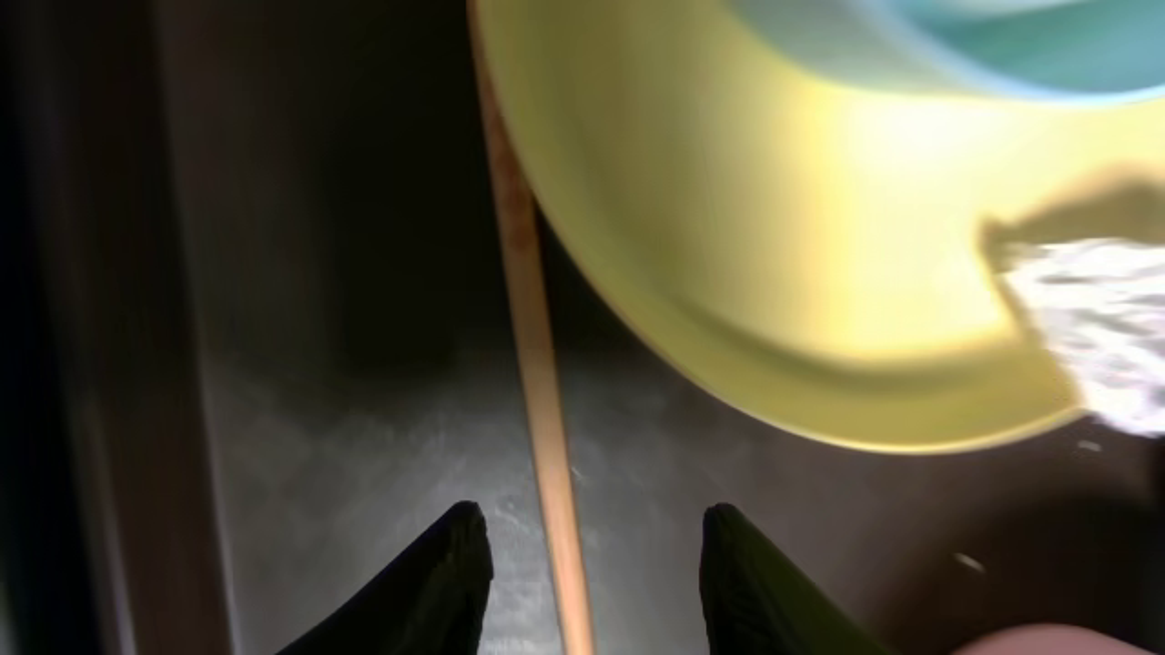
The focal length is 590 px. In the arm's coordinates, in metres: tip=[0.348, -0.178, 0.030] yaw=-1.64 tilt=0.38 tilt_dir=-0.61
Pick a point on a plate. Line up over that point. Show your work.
Plate: pixel (790, 210)
Where the gripper would land: (548, 457)
Offset right in the image: about 0.052 m
Offset up in the image: about 0.055 m
Image right, in the arm's axes = (cos(yaw), sin(yaw)) = (cos(-1.64), sin(-1.64)) = (-0.069, -0.998)
Image up, in the arm's axes = (-sin(yaw), cos(yaw)) = (0.998, -0.069)
Move = offset right * image right + offset up * image up = 0.052 * (-0.069, -0.998) + 0.055 * (0.998, -0.069) = (0.051, -0.056) m
Goal = tip + move = (0.348, -0.178) + (0.051, -0.056) = (0.399, -0.234) m
Length of the move = sqrt(0.051^2 + (-0.056)^2) = 0.076 m
Lined up already (within 0.02 m)? 0.076 >= 0.02, so no
